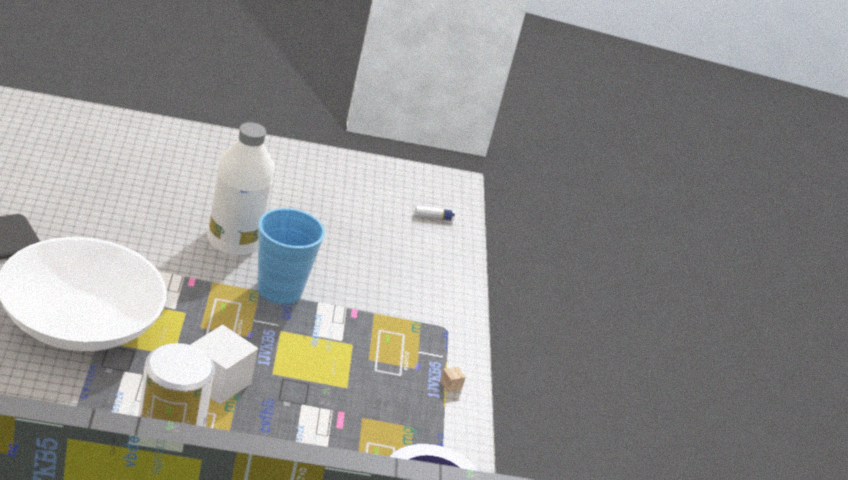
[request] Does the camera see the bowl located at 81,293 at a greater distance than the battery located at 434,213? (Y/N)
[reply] N.
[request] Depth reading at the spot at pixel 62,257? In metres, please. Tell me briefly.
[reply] 1.72 meters, roughly.
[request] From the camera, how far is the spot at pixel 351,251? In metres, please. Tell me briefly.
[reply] It's roughly 1.89 meters from the lens.
